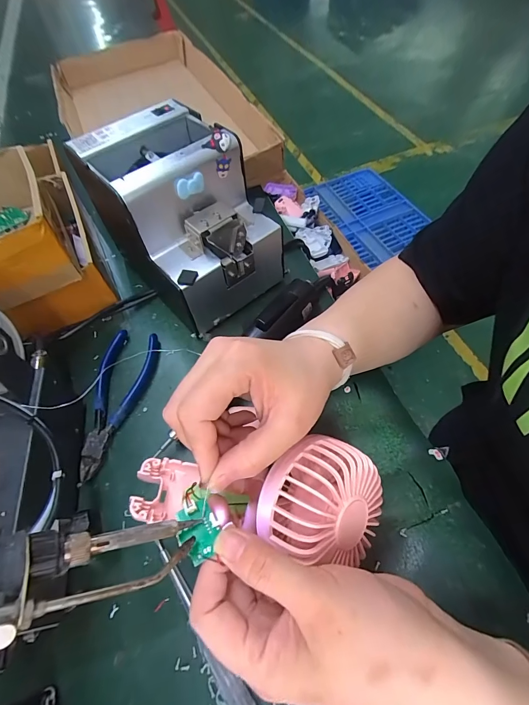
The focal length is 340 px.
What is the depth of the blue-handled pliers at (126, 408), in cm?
33.5
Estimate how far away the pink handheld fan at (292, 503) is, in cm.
22.0
